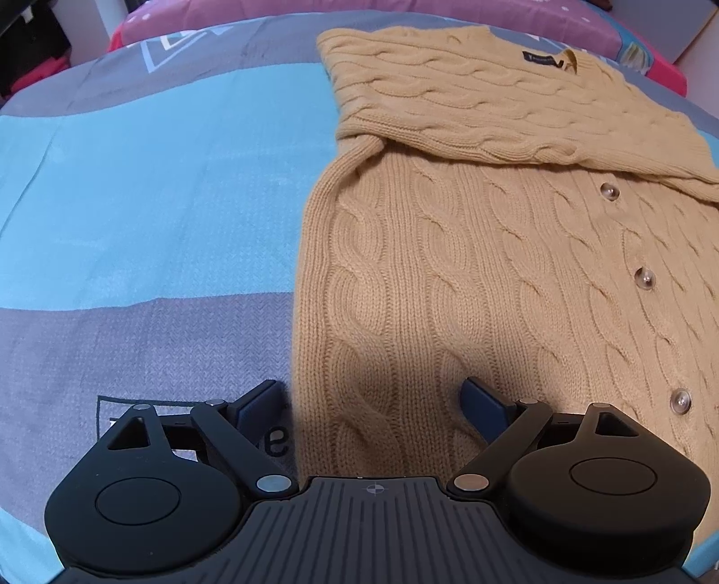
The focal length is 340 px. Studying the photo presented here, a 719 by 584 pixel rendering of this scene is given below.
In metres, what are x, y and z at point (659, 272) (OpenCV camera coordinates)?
(0.218, -0.025, 0.183)

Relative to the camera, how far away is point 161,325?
0.547 ft

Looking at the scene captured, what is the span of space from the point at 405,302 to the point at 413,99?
0.170m

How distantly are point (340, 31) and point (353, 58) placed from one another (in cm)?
5.2

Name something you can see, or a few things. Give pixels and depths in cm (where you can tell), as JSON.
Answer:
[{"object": "sleeve", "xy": [494, 112], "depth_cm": 23.2}, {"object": "bedsheet", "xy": [157, 202], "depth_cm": 20.8}, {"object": "mustard cable-knit cardigan", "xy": [472, 270]}]

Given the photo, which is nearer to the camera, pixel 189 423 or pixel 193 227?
pixel 189 423

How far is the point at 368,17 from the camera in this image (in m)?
0.317

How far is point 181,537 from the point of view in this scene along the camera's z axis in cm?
4.0

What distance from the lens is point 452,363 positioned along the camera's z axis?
0.519 feet

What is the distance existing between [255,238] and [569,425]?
7.47 inches

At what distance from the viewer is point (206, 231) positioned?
0.648 ft

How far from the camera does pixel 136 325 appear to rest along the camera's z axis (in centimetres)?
16.6

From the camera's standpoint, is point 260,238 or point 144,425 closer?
point 144,425

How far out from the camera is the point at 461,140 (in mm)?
219

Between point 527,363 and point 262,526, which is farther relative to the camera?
point 527,363

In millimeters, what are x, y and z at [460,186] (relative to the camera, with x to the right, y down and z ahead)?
(61, -83, 217)

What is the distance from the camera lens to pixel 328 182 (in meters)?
0.201

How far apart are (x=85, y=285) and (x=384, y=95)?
271mm
